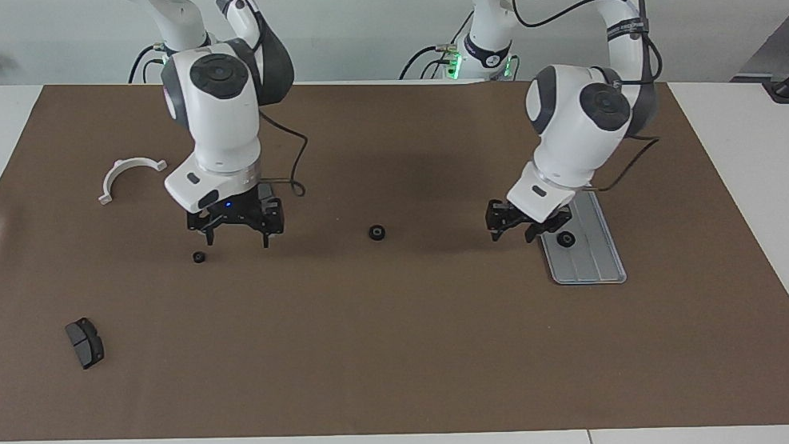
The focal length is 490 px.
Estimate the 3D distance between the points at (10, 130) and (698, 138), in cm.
160.7
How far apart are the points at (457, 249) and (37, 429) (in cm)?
78.0
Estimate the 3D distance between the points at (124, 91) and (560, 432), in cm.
116.3
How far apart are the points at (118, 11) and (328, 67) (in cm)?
81.1
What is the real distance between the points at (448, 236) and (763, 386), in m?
0.580
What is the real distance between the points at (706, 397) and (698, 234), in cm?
33.6
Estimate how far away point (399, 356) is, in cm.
85.0
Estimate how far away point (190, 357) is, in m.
0.844
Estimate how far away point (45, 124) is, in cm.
114.5
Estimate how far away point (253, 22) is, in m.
0.700
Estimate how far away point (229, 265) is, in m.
0.949
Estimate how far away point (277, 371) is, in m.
0.832
